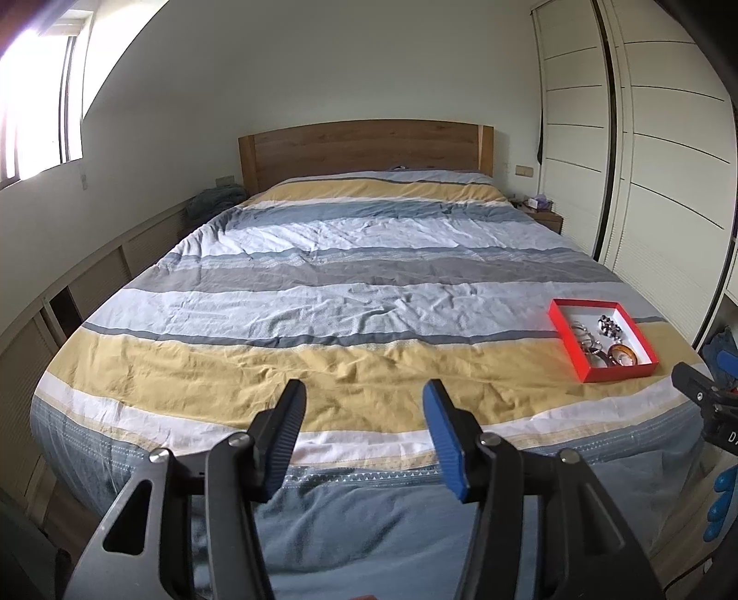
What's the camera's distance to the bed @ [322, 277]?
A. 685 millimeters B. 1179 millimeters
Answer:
A
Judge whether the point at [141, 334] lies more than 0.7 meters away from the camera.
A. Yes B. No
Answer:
B
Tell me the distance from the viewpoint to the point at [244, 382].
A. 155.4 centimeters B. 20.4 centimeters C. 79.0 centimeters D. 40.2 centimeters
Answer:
D
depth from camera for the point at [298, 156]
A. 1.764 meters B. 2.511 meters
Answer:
A
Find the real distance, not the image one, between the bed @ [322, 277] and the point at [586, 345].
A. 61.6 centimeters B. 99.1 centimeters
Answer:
A
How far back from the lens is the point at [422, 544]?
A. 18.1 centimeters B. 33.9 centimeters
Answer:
A
